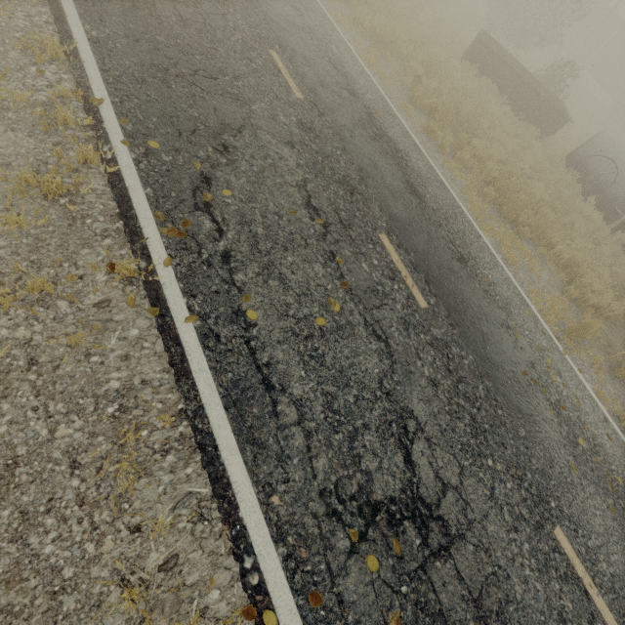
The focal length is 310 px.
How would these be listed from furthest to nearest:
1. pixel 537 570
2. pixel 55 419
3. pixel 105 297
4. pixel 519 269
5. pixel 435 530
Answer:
pixel 519 269, pixel 537 570, pixel 435 530, pixel 105 297, pixel 55 419

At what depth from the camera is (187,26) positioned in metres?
5.85

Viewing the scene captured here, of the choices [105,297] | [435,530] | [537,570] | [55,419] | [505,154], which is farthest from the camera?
[505,154]

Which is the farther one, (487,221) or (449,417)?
(487,221)

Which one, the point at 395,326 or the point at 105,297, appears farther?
the point at 395,326

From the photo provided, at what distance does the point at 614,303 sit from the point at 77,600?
12002mm

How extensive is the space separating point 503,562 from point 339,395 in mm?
2745

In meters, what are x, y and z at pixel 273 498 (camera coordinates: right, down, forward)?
(-0.37, 1.80, 3.02)

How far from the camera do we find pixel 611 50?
30.8m

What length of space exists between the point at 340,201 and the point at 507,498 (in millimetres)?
5051

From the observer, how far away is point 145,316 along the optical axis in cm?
336

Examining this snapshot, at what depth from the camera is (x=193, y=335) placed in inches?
134

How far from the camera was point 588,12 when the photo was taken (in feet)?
61.3

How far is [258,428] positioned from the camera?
3.24m

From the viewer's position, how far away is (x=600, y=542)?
4535 millimetres

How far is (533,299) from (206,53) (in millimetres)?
8680

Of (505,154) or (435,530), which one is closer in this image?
(435,530)

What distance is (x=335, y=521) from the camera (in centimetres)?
314

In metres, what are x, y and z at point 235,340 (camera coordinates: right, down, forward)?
(-0.87, 0.32, 3.55)

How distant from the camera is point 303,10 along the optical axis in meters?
8.87

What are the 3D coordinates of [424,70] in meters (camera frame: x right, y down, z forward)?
(3.92, -8.47, 10.95)

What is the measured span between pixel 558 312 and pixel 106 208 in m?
9.49
